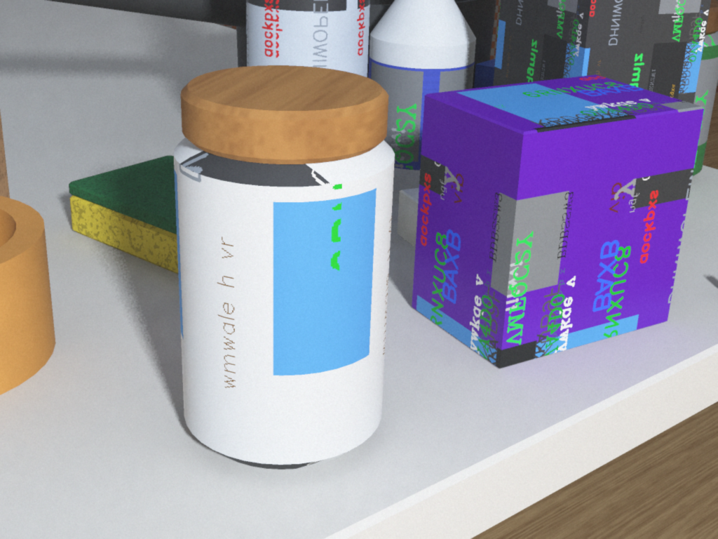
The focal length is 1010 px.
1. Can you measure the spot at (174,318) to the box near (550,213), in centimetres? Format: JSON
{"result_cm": 15.9}
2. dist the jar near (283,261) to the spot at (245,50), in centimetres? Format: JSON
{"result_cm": 37.9}
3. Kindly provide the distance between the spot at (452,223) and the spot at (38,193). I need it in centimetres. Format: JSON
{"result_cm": 26.2}
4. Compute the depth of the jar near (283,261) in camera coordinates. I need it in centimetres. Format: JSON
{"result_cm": 28.5}
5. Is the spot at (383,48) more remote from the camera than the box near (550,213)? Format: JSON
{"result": true}
